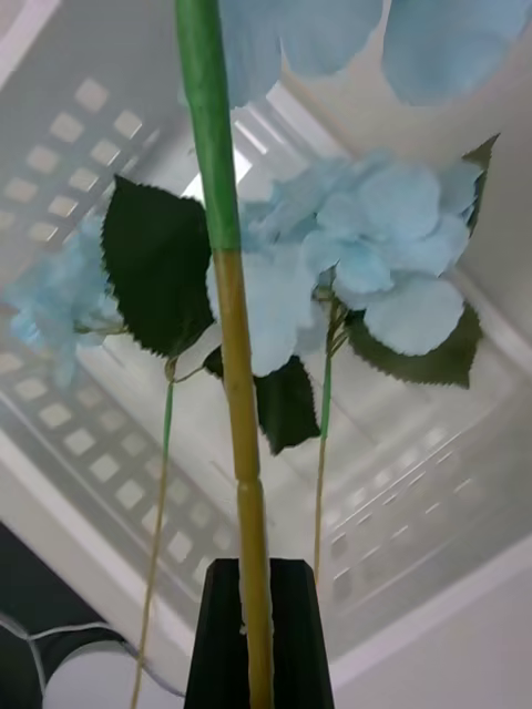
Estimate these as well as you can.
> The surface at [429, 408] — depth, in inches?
12.4 inches from the camera.
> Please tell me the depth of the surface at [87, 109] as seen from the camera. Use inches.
Close to 10.4 inches.
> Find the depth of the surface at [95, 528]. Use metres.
Roughly 0.263 metres.
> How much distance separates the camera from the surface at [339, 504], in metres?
0.339 metres or so.
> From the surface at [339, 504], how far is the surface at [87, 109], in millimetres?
325 millimetres
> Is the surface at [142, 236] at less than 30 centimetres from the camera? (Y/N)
Y
